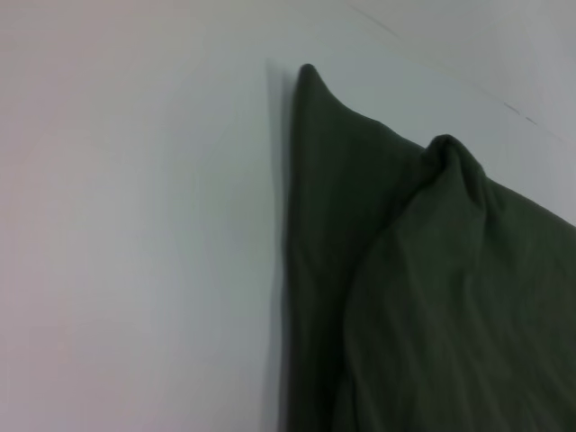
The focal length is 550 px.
From the viewpoint of this shot, is the shirt @ (432, 288) under 12 cm away? -> No.
Point (255, 35) is how far from the camera? (Unit: cm) -> 29.9 cm.
Is point (292, 218) less than 50 cm from the camera? -> Yes.
Please tell me whether point (476, 152) or point (196, 252) is farther from the camera. -> Point (476, 152).
Hey, which is nearer the camera, point (135, 386) or point (357, 98)? -> Point (135, 386).
